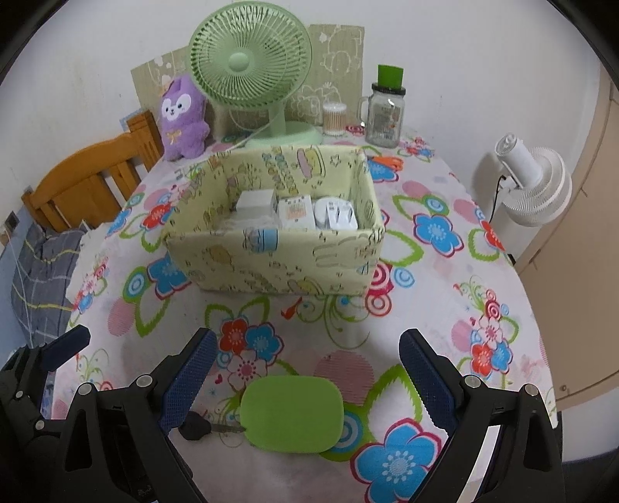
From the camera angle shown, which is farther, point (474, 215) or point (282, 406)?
point (474, 215)

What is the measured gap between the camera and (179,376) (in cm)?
7.2

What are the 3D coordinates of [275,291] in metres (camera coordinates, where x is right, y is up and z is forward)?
(-0.033, -0.027, 0.245)

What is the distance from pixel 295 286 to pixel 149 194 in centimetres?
40.5

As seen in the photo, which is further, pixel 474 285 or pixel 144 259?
pixel 144 259

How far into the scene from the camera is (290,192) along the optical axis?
0.312 m

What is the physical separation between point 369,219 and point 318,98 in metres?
0.477

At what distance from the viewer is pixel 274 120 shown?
1.414 ft

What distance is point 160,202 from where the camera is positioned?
38.5cm

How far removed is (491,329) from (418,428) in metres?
0.145

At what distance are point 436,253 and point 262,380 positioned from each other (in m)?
0.258

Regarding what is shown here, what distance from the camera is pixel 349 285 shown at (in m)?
0.228

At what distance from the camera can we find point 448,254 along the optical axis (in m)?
0.279

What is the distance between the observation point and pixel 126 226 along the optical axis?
354 mm

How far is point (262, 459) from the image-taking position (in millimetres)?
156

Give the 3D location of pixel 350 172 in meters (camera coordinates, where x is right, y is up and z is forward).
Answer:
(0.054, 0.117, 0.282)

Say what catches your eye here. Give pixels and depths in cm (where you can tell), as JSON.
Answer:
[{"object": "swab tub", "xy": [335, 118], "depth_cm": 46.2}, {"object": "flat green rounded case", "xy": [292, 414], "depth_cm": 17.7}, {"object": "yellow fabric box", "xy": [271, 263], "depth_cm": 20.3}, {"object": "white fan", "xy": [530, 186]}, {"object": "green-lidded jar", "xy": [383, 112], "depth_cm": 39.3}, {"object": "purple plush", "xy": [184, 116], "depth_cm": 41.0}]

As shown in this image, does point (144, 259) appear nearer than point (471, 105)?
Yes
